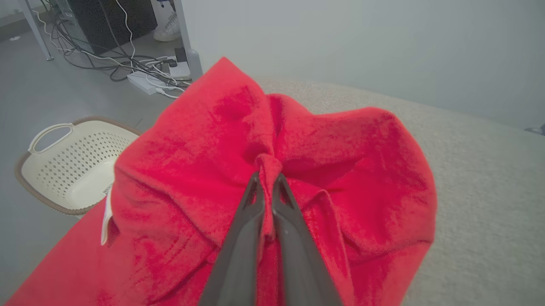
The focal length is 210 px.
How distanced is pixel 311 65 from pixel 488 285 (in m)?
0.571

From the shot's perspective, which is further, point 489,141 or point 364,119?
point 489,141

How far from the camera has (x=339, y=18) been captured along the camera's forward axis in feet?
1.558

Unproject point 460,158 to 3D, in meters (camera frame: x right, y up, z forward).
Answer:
(0.187, 0.004, 0.202)

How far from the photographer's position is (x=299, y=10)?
492 mm

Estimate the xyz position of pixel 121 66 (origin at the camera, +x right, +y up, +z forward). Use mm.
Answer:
(-817, 524, 1107)

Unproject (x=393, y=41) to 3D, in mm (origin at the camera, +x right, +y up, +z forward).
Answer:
(277, 277, 467)

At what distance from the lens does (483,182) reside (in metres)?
0.180

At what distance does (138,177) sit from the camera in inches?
4.47

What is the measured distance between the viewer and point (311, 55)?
55.7 cm

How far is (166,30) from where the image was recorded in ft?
4.567

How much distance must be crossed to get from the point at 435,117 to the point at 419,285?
220mm

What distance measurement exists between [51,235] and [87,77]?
93.7 centimetres

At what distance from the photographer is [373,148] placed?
4.57 inches

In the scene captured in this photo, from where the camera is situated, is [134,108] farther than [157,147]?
Yes

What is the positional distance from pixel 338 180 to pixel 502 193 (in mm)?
166

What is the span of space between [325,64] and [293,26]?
0.126 m

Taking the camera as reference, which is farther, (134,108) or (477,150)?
(134,108)

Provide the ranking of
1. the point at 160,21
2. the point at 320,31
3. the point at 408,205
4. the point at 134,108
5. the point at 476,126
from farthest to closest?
the point at 160,21 → the point at 134,108 → the point at 320,31 → the point at 476,126 → the point at 408,205

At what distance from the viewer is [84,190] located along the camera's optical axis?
60.7cm

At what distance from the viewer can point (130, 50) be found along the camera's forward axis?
4.259ft

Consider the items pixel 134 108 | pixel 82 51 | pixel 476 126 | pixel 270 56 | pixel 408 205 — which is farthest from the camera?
pixel 82 51
